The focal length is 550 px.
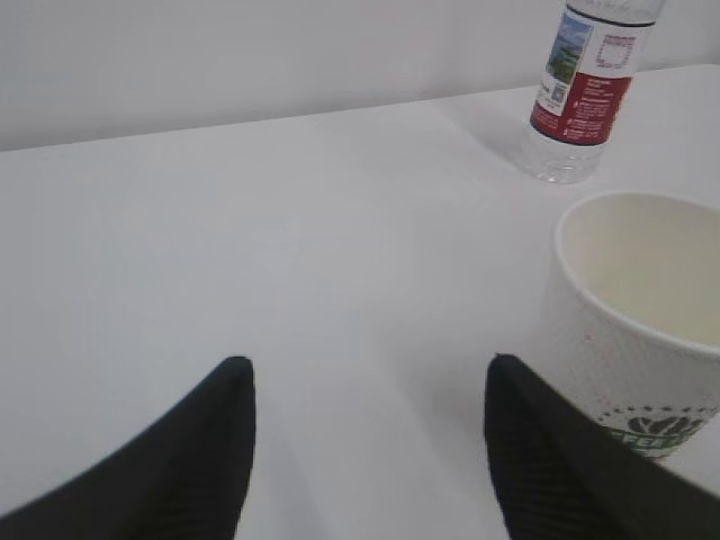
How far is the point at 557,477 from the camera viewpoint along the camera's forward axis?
0.082 meters

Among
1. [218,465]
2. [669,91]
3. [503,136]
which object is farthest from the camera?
[669,91]

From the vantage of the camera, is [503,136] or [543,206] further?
[503,136]

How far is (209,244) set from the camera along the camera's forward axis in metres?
0.370

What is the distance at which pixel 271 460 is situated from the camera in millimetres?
251

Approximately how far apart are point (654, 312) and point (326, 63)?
38.4 cm

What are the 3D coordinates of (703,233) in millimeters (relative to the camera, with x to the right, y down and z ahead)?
(140, -7, 228)

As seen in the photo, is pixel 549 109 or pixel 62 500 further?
pixel 549 109

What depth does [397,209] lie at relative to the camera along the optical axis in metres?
0.422

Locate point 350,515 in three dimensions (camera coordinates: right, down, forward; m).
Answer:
(-0.004, 0.111, 0.233)

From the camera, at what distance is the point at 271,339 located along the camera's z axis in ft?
1.012

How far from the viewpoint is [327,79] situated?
54.3 centimetres

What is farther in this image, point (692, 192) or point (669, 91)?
point (669, 91)

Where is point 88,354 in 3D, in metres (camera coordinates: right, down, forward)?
(-0.141, 0.054, 0.290)

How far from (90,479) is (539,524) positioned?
0.218 ft

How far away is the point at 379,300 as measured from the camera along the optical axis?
0.340 meters

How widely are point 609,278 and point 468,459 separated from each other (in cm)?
10.5

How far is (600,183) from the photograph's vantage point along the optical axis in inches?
18.72

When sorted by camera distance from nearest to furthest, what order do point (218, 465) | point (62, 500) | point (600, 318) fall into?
point (62, 500)
point (218, 465)
point (600, 318)

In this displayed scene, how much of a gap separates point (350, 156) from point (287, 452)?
0.943ft

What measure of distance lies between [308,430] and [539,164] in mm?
314

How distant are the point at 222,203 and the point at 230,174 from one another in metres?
0.041

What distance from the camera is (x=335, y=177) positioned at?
1.484 ft
